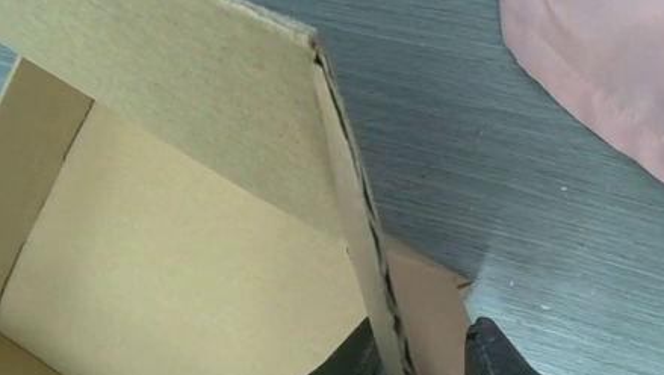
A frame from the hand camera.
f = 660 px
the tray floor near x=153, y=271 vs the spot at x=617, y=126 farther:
tray floor near x=153, y=271
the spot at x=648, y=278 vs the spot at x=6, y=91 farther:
spot at x=6, y=91
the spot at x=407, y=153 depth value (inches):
14.4
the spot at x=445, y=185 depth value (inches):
14.1
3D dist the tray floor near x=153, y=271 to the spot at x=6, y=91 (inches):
4.8
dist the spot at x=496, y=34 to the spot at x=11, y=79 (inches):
10.0
